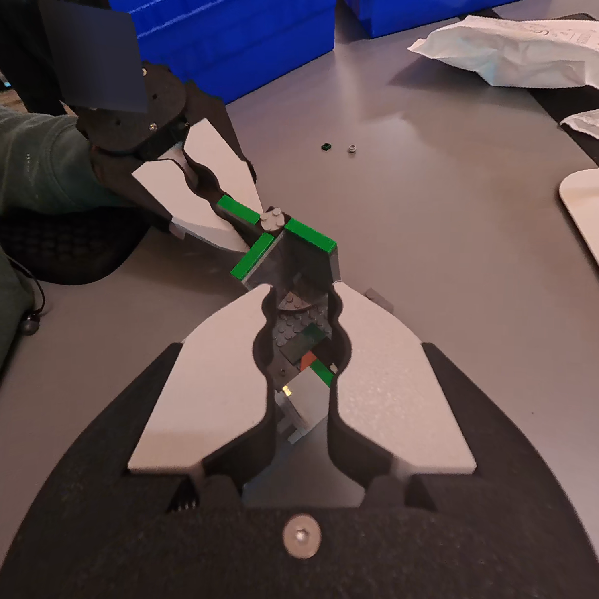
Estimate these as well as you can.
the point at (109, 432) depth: 6.8 cm
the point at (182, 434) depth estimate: 6.8 cm
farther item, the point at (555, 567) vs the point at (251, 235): the point at (251, 235)
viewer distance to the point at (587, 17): 41.8 cm
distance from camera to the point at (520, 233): 25.9 cm
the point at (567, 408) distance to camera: 18.7 cm
